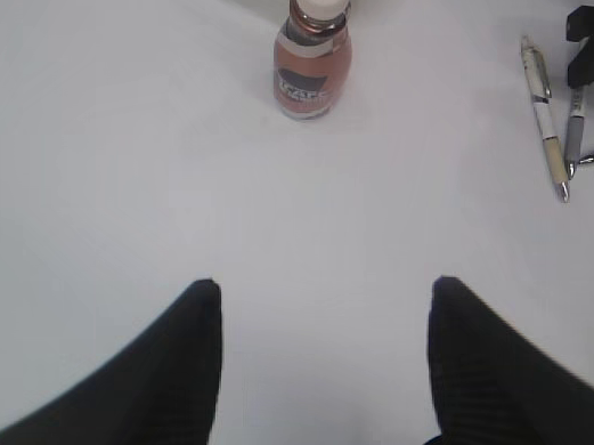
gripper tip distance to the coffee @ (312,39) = 258 mm
